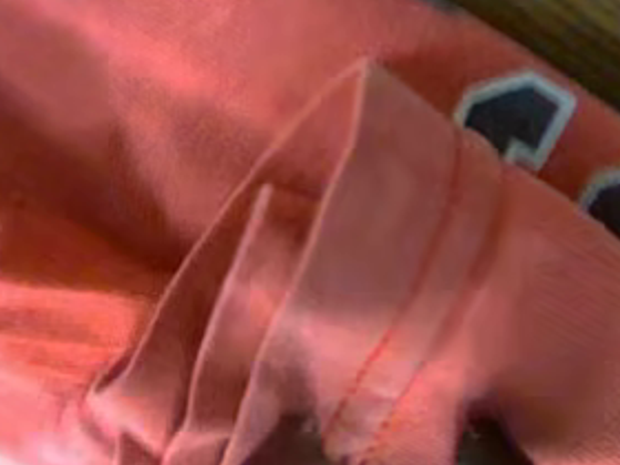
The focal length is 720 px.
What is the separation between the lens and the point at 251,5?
0.091 meters

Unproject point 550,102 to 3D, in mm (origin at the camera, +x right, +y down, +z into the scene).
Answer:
(29, -16, 84)

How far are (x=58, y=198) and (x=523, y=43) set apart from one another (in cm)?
7.1

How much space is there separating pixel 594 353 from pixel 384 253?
0.090 feet

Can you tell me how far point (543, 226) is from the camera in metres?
0.082

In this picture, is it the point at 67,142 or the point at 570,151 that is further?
the point at 67,142

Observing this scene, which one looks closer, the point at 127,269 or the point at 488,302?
the point at 488,302

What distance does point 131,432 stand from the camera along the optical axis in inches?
4.45

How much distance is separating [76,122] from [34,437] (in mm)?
63

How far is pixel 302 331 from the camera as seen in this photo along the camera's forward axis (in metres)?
0.087

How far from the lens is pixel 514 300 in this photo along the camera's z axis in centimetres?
8.3

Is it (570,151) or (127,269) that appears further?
(127,269)

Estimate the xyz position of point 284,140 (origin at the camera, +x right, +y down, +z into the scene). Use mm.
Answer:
(-3, -12, 92)

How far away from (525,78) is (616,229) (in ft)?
0.072

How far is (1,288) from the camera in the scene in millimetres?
108

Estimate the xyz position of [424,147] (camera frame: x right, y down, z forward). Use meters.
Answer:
(0.013, -0.010, 0.083)

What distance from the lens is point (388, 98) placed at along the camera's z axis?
0.275 feet

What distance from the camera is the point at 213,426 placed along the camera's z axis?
100mm

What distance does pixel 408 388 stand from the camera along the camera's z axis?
8.8 centimetres
